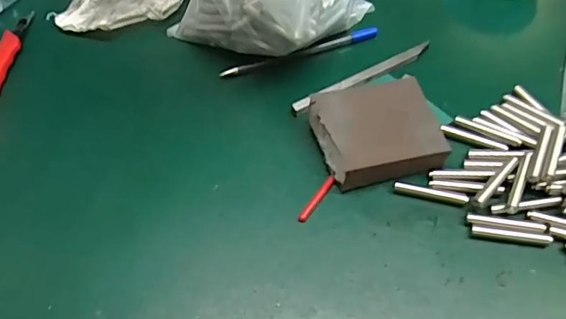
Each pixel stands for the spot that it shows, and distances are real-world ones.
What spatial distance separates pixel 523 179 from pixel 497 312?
9.0 cm

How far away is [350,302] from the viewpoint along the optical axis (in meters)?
0.288

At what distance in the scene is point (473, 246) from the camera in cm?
30.4

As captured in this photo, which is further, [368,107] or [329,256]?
[368,107]

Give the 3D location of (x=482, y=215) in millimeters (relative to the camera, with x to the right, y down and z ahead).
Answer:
(131, 37, 313)

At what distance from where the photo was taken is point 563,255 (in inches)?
11.73

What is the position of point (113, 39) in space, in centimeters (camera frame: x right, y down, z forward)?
(-15.8, -11.2, 44.5)

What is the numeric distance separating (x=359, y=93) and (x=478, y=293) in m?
0.156

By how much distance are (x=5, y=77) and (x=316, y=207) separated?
29.7 cm

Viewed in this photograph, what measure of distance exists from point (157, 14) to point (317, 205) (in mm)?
250

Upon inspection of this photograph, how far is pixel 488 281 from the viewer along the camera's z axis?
0.290 metres

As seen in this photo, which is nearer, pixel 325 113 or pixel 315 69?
pixel 325 113

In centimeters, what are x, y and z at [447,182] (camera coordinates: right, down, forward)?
(11.1, 1.6, 32.4)

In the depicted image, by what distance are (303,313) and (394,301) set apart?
55mm

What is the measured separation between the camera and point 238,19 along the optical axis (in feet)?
1.224

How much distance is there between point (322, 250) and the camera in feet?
1.014

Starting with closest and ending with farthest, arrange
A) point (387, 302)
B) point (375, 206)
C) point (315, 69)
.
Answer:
point (387, 302) < point (375, 206) < point (315, 69)

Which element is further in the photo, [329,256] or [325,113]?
[325,113]

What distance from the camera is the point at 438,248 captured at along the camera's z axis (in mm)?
304

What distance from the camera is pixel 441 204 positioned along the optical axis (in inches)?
12.73

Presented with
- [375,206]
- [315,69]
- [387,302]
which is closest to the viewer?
[387,302]

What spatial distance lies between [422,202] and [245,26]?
0.623ft

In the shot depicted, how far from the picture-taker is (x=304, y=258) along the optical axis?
30.7 centimetres
